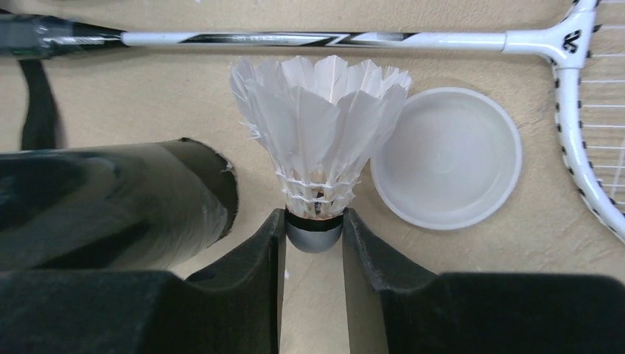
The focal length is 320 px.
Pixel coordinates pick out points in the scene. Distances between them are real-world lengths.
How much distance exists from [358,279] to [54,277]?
0.208 ft

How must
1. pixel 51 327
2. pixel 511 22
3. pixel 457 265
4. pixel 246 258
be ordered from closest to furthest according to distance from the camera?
pixel 51 327 → pixel 246 258 → pixel 511 22 → pixel 457 265

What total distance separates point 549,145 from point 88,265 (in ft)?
0.621

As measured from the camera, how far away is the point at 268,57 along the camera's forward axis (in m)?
0.171

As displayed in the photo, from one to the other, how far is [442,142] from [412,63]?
0.135ft

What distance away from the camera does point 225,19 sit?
0.569ft

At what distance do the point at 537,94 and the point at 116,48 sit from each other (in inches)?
8.66

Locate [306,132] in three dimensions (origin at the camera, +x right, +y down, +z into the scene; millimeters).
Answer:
(-4, -16, 104)

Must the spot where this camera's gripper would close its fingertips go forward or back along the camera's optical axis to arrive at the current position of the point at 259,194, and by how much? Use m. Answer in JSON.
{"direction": "forward", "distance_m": 0.036}

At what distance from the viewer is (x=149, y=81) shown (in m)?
0.190

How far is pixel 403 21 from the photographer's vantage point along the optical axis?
0.153m

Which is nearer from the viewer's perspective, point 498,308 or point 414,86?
point 498,308

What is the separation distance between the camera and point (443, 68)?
0.500ft

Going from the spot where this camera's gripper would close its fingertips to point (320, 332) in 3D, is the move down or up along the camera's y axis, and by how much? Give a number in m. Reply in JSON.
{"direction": "down", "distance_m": 0.074}

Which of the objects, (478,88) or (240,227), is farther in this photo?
(240,227)

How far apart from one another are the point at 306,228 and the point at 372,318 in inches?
2.86

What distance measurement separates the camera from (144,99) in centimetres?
19.3

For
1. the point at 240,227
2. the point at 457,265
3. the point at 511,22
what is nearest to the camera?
the point at 511,22

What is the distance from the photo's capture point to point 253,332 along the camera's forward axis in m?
0.063

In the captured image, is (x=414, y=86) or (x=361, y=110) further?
(x=414, y=86)

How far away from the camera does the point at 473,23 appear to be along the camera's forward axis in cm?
14.6

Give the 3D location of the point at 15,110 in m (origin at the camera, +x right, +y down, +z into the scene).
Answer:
(-0.208, -0.049, 0.217)

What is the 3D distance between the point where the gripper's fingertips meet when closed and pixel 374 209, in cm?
3.8

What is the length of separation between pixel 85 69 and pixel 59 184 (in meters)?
0.140

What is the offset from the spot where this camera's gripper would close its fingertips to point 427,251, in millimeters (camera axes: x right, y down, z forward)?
(59, 21, 18)

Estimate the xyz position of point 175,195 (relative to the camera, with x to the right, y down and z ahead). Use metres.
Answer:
(-0.062, 0.005, 0.137)

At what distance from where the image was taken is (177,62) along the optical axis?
18.4 cm
